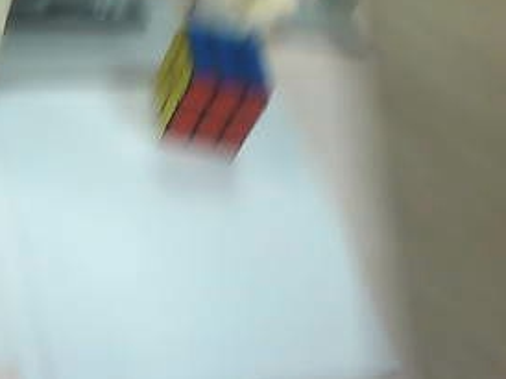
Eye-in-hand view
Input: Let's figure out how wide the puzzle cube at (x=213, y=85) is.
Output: The puzzle cube at (x=213, y=85) is roughly 73 mm across.
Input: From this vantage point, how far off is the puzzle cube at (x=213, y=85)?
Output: The camera is separated from the puzzle cube at (x=213, y=85) by 512 mm.
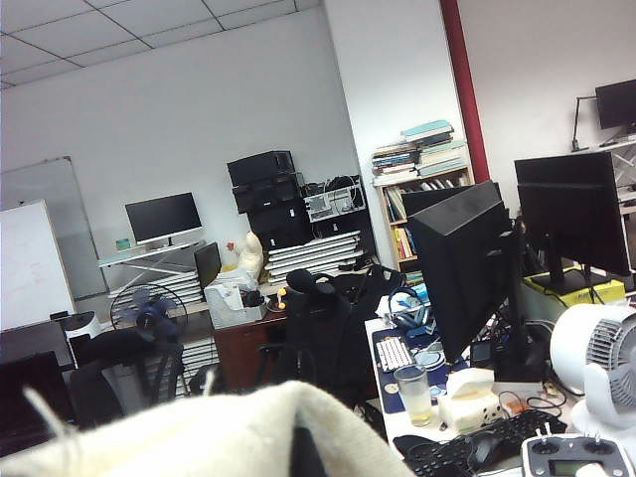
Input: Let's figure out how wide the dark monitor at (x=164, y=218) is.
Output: The dark monitor at (x=164, y=218) is roughly 328 mm across.
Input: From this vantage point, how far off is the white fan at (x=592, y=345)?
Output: The camera is separated from the white fan at (x=592, y=345) by 934 mm.
